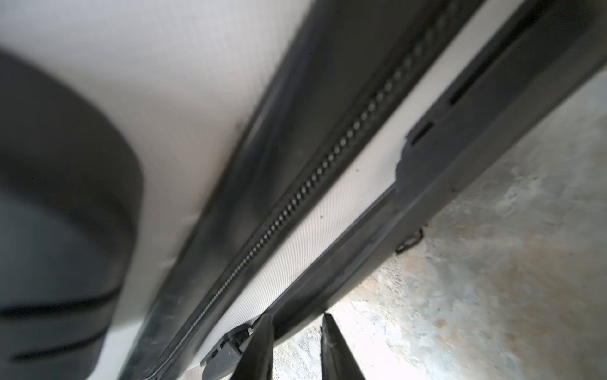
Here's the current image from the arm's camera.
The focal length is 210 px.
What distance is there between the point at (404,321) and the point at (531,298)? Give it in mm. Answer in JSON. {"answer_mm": 56}
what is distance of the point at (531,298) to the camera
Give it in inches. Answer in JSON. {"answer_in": 3}
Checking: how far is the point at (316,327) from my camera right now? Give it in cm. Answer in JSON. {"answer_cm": 17}
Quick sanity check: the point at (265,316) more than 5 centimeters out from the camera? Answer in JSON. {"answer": true}
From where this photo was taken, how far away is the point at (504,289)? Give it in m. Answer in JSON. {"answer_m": 0.09}
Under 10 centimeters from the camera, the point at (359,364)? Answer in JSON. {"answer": false}
